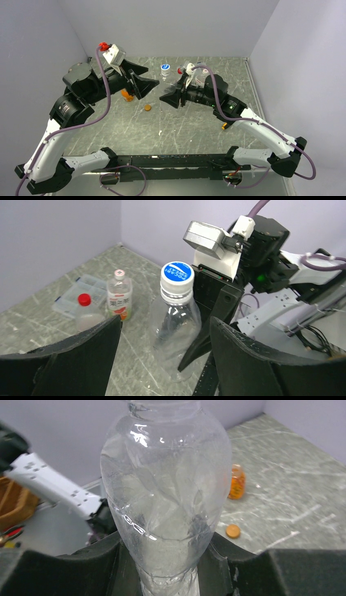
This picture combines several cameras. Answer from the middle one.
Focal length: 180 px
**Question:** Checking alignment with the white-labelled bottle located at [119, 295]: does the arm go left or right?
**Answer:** Going by the photo, left.

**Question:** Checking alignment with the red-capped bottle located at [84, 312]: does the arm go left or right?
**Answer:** Going by the photo, left.

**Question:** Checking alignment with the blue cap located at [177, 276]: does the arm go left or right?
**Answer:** Going by the photo, right.

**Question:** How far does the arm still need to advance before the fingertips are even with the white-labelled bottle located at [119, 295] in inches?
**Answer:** I'd say 11 inches.

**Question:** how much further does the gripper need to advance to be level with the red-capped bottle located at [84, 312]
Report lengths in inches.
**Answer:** Around 8 inches forward.

